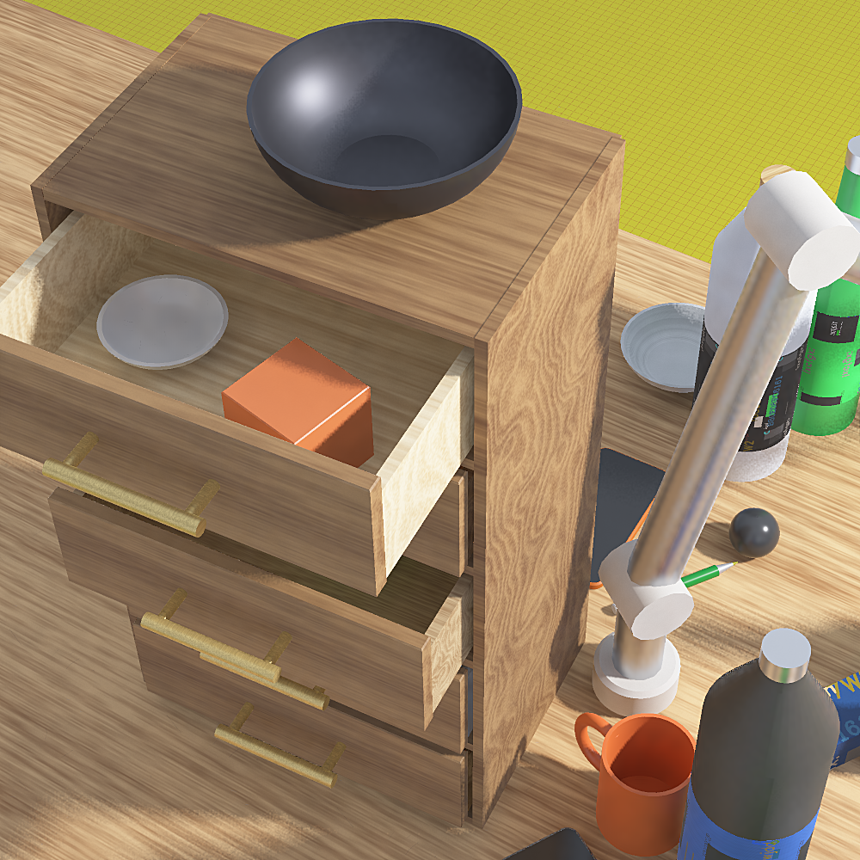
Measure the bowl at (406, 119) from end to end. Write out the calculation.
Real size ≈ 15.6 cm
Endpoints: (248, 119), (519, 119)
Size in the image = 519 - 248 = 271 px
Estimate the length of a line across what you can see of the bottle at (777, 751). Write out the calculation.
Real size ≈ 8.5 cm
Endpoints: (697, 738), (831, 761)
Size in the image = √((831 - 697)² + (761 - 738)²) = 136 px
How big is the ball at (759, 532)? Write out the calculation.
Real size ≈ 4.2 cm
Endpoints: (728, 532), (779, 532)
Size in the image = 779 - 728 = 51 px
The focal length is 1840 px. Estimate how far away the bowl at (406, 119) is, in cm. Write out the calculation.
Depth = focal length × real size / size in the image = 1840 × 15.6 / 271 = 105.9 cm
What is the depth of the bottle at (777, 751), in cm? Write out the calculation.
Depth = focal length × real size / size in the image = 1840 × 8.5 / 136 = 115.0 cm
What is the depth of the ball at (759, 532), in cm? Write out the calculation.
Depth = focal length × real size / size in the image = 1840 × 4.2 / 51 = 151.5 cm
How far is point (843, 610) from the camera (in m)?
1.525
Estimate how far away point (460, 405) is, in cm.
104.5
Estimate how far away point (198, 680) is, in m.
1.416
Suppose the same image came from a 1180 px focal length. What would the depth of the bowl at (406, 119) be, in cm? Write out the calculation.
Depth = focal length × real size / size in the image = 1180 × 15.6 / 271 = 67.9 cm
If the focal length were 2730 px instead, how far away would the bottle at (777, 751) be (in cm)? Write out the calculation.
Depth = focal length × real size / size in the image = 2730 × 8.5 / 136 = 170.6 cm
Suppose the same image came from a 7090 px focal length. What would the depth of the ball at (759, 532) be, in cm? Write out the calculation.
Depth = focal length × real size / size in the image = 7090 × 4.2 / 51 = 583.9 cm
